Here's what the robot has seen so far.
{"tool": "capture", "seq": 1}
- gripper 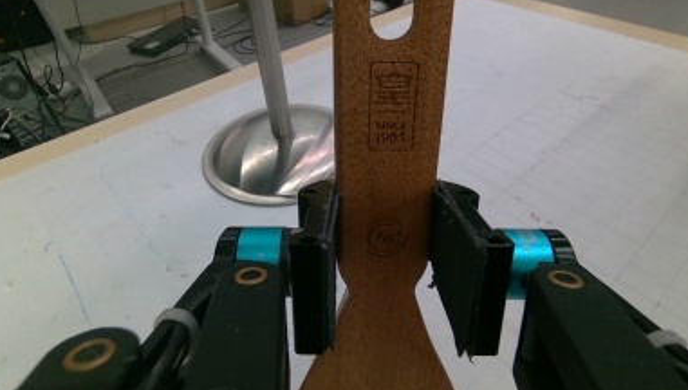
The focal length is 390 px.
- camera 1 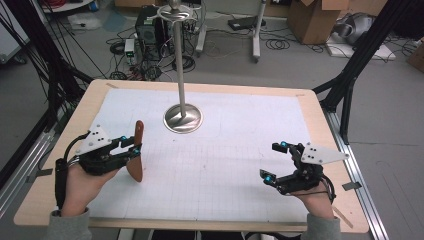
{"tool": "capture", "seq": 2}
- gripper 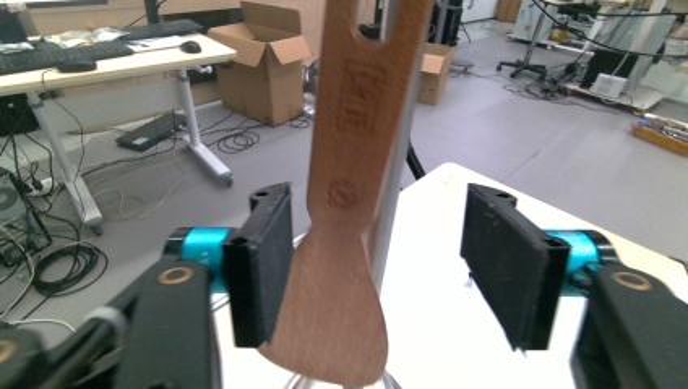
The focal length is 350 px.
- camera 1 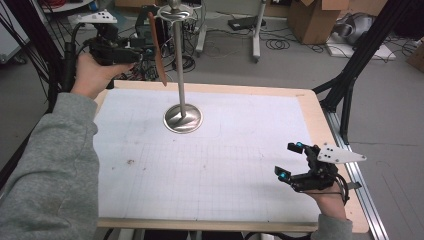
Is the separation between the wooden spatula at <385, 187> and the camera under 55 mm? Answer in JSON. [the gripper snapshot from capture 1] {"value": false}
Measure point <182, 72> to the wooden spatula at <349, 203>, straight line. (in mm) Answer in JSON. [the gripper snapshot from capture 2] {"value_mm": 1797}
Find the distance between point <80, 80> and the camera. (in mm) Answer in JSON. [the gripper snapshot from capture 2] {"value_mm": 1103}
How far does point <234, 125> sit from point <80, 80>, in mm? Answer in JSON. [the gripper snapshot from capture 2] {"value_mm": 1185}
